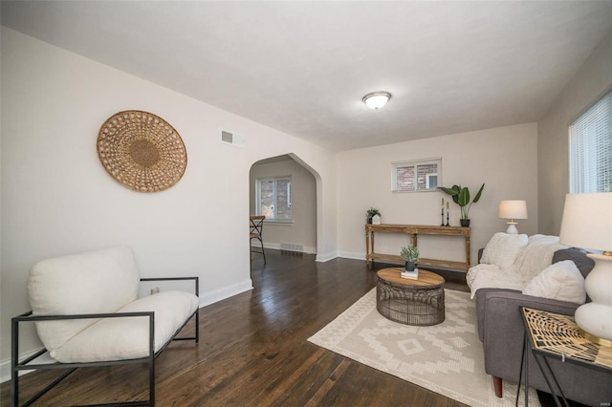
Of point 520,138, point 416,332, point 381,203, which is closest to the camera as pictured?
point 416,332

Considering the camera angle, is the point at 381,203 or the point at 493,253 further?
the point at 381,203

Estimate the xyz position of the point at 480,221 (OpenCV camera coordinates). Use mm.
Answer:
(3055, 310, 4215)

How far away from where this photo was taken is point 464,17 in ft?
5.30

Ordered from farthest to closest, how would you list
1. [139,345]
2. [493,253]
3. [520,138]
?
[520,138] → [493,253] → [139,345]

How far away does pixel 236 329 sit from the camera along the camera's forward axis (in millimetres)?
2375

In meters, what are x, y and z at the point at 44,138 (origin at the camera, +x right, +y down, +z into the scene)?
(-2.03, -0.51, 1.87)

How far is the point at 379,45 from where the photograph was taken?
1.90 m

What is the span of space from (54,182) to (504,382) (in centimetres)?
362

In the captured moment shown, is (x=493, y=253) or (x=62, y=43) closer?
(x=62, y=43)

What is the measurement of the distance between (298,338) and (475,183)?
4.03 metres

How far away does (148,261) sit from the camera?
97.0 inches

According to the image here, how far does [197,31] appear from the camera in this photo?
1743 millimetres

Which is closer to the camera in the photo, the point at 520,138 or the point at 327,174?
the point at 520,138

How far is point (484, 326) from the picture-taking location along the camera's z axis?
152cm

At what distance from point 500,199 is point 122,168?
17.5ft

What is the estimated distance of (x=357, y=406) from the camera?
1.44m

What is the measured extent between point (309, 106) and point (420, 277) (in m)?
2.43

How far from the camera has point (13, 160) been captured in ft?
5.72

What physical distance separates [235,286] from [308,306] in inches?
43.4

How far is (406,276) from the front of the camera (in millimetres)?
2596

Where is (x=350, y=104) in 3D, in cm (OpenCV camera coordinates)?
(56, -125, 303)

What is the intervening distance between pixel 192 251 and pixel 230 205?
2.55 ft
